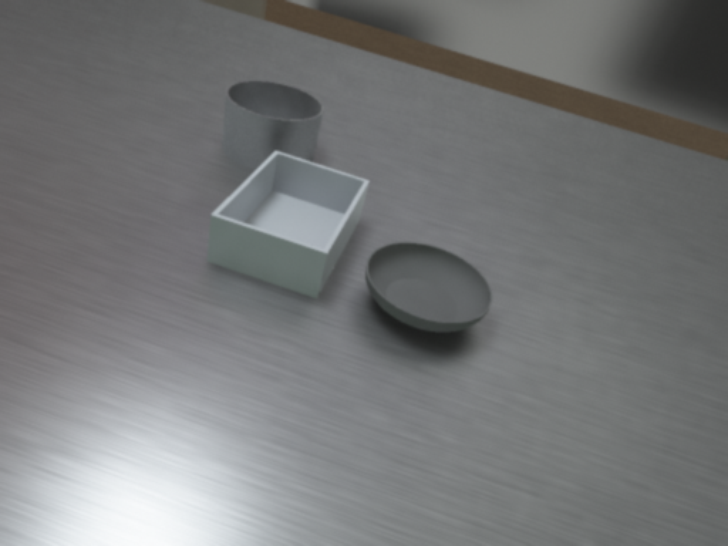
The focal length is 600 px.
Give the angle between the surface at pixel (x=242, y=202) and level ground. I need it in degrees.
89 deg

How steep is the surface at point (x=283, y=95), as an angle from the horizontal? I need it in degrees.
90 deg

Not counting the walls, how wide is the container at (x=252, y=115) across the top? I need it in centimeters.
8 cm

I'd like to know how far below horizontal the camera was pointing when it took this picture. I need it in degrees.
35 deg

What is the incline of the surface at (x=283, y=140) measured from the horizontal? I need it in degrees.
89 deg

